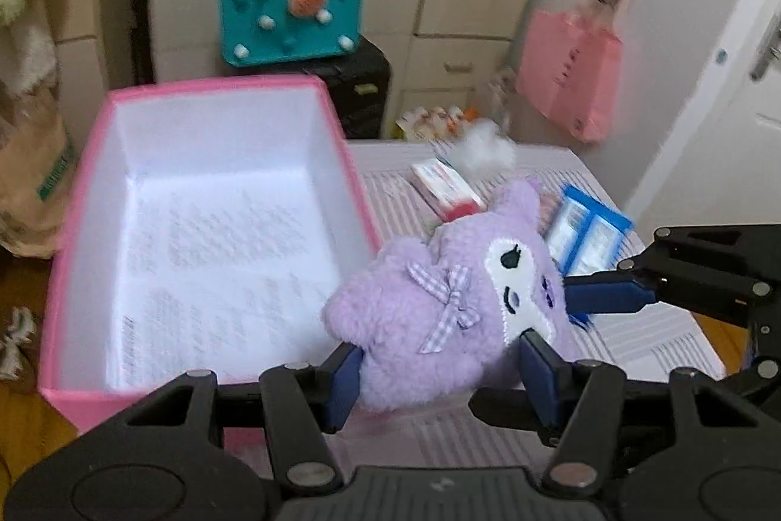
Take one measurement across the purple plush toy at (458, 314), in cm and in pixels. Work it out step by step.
Actual size ≈ 6.0 cm
Opposite edges: (423, 238), (491, 386)
Apparent size = √((491 − 423)² + (386 − 238)²) = 163 px
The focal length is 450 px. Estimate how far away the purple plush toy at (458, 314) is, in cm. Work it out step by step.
Distance from the camera = focal length × actual size ÷ apparent size = 450 × 6.0 ÷ 163 = 16.6 cm
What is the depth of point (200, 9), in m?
0.833
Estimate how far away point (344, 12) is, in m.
0.842
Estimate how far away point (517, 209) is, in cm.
19.6
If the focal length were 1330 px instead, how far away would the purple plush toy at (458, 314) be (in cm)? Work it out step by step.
Distance from the camera = focal length × actual size ÷ apparent size = 1330 × 6.0 ÷ 163 = 49.0 cm
